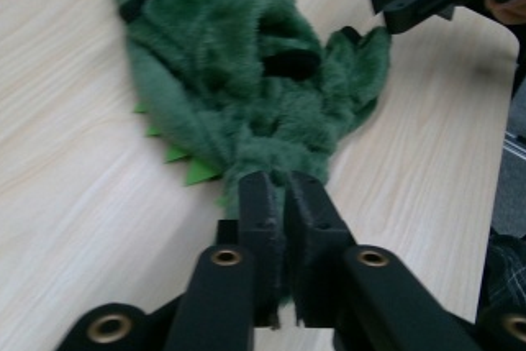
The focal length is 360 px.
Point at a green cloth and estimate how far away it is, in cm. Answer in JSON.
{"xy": [254, 95], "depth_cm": 20.5}
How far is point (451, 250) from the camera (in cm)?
22.5
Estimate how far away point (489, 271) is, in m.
0.306
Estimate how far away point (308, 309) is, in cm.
8.1
